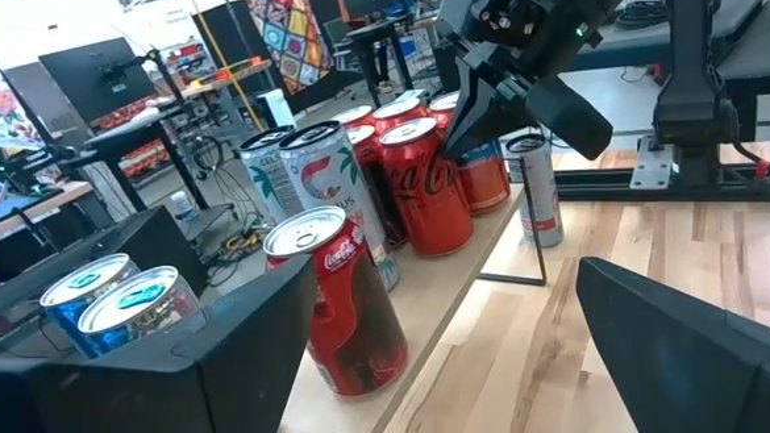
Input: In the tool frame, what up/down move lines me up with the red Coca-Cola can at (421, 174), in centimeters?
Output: The gripper should go 5.0 centimeters down.
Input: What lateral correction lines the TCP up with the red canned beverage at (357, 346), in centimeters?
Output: That's 4.4 centimeters left.
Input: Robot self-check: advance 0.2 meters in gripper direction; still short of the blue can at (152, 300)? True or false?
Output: False
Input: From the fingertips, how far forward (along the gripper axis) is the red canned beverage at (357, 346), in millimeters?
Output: Approximately 126 millimeters.
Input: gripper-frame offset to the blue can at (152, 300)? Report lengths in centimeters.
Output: The gripper should go 14.6 centimeters left, 7.0 centimeters down and 9.4 centimeters forward.
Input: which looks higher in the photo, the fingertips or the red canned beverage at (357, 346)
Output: The fingertips are higher in the photo.
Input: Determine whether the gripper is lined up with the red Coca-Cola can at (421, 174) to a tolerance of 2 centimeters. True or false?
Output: False
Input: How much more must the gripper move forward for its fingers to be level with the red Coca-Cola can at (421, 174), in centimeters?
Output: 25.9 centimeters more.
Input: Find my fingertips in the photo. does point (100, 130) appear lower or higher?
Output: In the photo, point (100, 130) appears higher than the fingertips.
